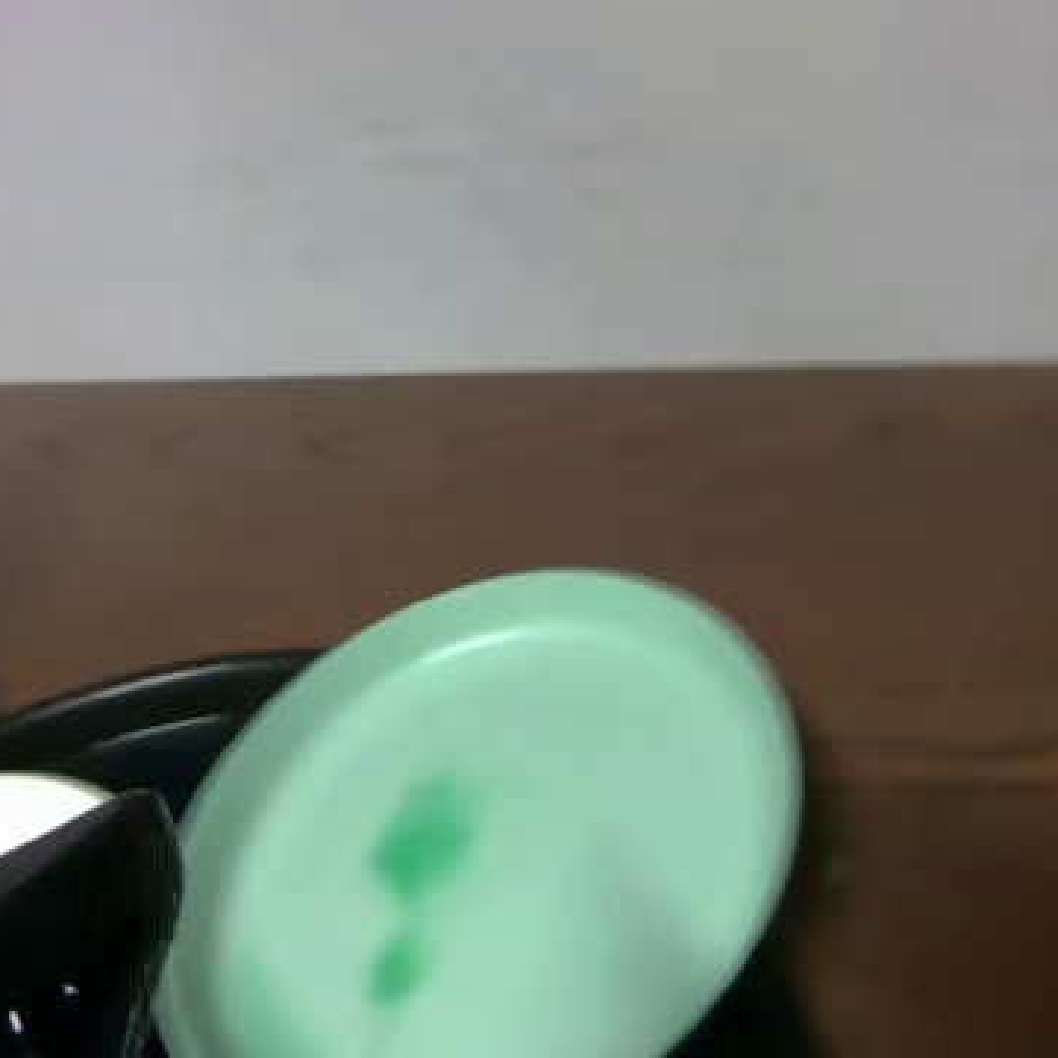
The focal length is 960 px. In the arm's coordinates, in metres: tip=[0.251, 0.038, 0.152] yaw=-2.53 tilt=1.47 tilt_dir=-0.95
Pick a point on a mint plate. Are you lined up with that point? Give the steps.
Mint plate: pixel (486, 853)
Going straight down, the gripper lands: below the image
Error right in the image ≈ -0.063 m
Error up in the image ≈ 0.123 m
Image right, in the arm's axes = (cos(yaw), sin(yaw)) = (cos(-2.53), sin(-2.53)) = (-0.819, -0.574)
Image up, in the arm's axes = (-sin(yaw), cos(yaw)) = (0.574, -0.819)
Move = error right × image right + error up × image up = -0.063 × (-0.819, -0.574) + 0.123 × (0.574, -0.819) = (0.122, -0.065) m
New position = tip + move = (0.251, 0.038) + (0.122, -0.065) = (0.373, -0.027) m
Distance to move = √(0.122² + (-0.065)²) = 0.138 m
Lined up (within 0.02 m)? 0.138 ≥ 0.02, so no
